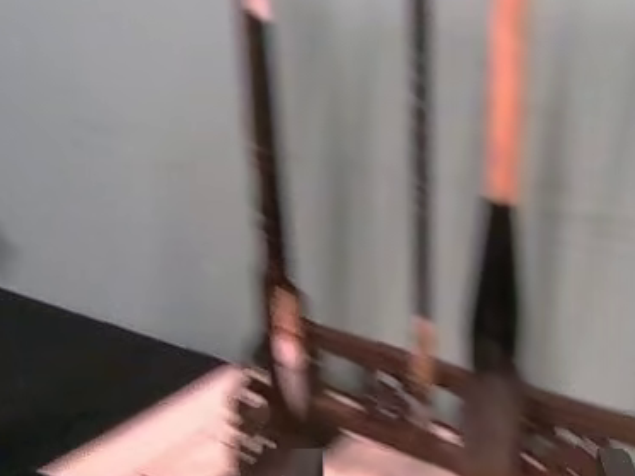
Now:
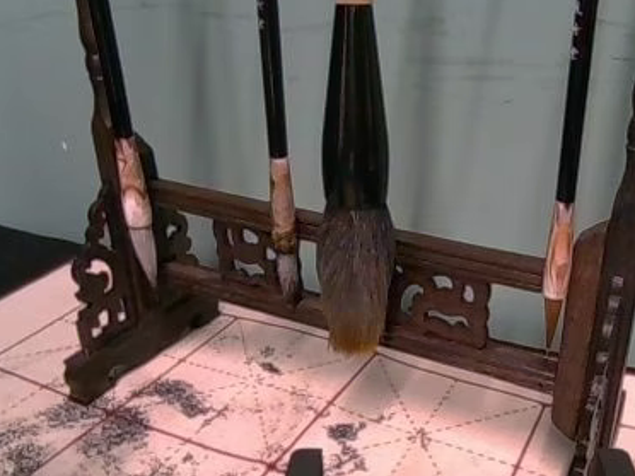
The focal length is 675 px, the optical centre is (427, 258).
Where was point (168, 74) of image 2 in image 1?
[322, 222]
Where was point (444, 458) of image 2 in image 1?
out of view
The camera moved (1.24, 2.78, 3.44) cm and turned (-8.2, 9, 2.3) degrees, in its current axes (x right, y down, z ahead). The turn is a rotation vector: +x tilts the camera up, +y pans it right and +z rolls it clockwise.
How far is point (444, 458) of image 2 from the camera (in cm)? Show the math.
In image 1: out of view, so can't triangulate
Estimated depth ≈ 31.1 cm
